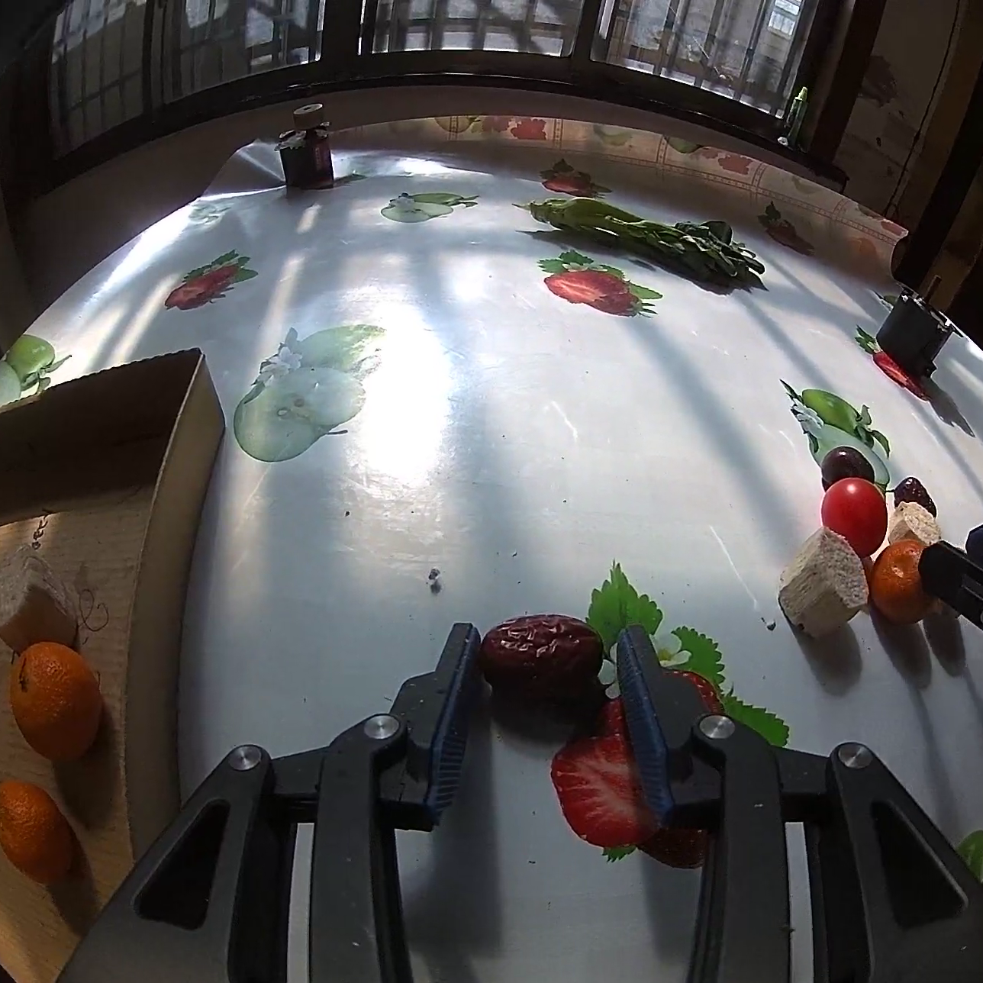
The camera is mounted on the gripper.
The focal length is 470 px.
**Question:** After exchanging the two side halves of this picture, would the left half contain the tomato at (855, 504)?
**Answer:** yes

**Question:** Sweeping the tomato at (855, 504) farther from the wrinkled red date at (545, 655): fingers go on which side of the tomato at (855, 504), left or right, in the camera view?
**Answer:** left

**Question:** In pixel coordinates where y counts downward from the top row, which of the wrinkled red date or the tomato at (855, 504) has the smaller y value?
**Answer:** the tomato

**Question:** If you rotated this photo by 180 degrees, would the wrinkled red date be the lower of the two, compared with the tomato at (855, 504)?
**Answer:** no

